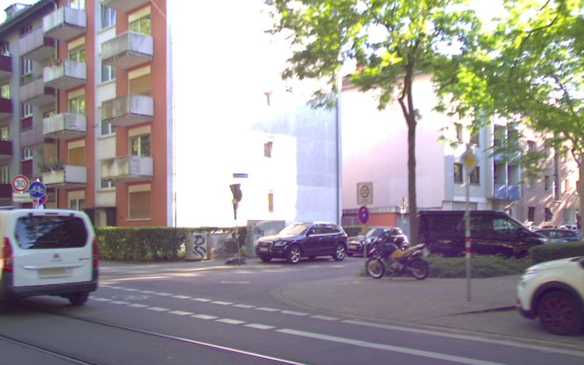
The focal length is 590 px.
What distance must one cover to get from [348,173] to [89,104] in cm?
1953

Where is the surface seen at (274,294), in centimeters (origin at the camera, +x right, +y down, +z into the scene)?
(-39, 257, 1377)

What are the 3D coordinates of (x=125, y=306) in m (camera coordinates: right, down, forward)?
(-3.21, 2.35, 11.52)

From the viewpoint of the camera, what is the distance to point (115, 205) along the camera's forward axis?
3024 cm

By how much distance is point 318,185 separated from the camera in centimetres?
3439

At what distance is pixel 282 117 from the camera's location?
3253 centimetres

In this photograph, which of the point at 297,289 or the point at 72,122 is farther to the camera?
the point at 72,122

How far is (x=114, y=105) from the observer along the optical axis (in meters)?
28.2

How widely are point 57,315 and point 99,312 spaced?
68cm

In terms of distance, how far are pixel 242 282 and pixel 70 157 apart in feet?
68.5

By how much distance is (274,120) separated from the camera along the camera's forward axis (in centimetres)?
3209

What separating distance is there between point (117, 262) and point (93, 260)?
467 mm

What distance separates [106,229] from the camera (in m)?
10.7

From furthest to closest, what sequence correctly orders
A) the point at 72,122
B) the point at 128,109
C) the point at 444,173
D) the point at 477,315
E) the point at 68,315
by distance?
the point at 444,173 > the point at 72,122 > the point at 128,109 > the point at 68,315 > the point at 477,315

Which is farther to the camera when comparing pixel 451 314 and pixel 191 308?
pixel 191 308

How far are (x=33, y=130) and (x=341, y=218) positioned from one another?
67.1 ft

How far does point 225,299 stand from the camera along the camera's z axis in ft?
41.6

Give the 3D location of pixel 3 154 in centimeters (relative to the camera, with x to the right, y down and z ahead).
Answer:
(-1925, -177, 4089)

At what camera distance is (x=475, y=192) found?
41952 millimetres

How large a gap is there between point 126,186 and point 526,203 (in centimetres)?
3308

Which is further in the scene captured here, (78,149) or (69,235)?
(78,149)

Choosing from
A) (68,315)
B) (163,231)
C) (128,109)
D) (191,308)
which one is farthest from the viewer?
(128,109)

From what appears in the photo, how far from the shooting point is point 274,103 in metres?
32.3
